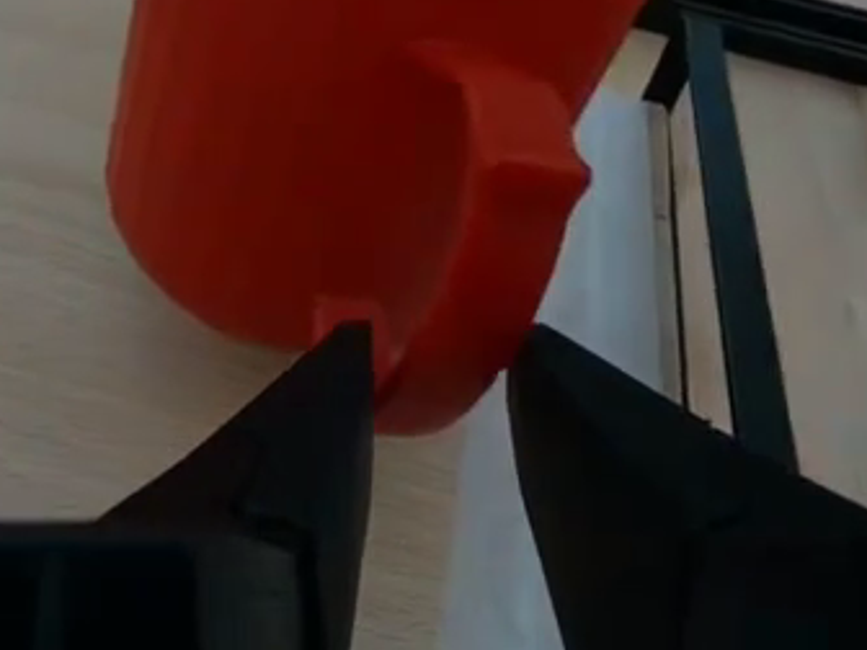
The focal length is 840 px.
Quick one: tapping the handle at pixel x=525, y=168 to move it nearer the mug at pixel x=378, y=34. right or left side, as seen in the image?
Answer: right
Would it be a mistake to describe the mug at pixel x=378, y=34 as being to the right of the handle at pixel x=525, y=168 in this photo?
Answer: yes
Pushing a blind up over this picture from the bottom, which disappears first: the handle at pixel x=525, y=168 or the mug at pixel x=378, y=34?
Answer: the handle
